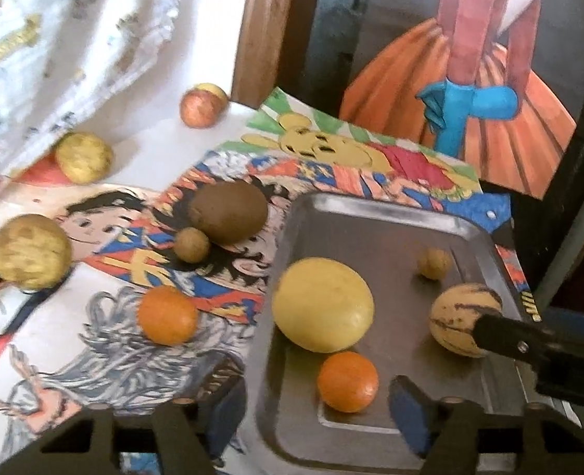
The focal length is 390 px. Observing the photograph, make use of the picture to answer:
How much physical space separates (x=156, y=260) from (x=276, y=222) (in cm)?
12.2

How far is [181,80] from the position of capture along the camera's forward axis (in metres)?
0.591

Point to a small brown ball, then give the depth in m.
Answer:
[192,245], 0.275 m

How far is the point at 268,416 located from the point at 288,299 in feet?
0.215

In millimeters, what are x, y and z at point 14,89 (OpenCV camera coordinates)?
(-232, -133, 245)

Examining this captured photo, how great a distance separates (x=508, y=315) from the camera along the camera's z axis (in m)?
0.275

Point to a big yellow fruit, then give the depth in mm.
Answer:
[322,311], 210 mm

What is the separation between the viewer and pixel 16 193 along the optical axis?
1.025ft

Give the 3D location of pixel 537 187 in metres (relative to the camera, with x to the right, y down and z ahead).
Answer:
(0.657, -0.157, 0.888)

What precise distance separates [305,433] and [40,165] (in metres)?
0.368

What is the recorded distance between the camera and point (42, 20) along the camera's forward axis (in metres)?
0.242

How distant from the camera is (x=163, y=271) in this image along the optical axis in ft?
0.890

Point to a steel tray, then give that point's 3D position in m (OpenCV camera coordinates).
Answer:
(367, 240), at (0.069, 0.003, 0.353)

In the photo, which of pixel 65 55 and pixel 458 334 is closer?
pixel 458 334

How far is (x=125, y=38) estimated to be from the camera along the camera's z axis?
0.368 meters

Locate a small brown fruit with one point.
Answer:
[434, 263]

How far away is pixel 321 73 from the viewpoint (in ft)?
2.670

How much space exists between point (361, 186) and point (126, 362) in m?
0.316

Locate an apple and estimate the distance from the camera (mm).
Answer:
[203, 105], 537 mm

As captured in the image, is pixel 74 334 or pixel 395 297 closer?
pixel 74 334

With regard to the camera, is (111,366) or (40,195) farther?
(40,195)

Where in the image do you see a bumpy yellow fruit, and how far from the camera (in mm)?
(28, 251), 206 mm

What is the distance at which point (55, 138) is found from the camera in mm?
331
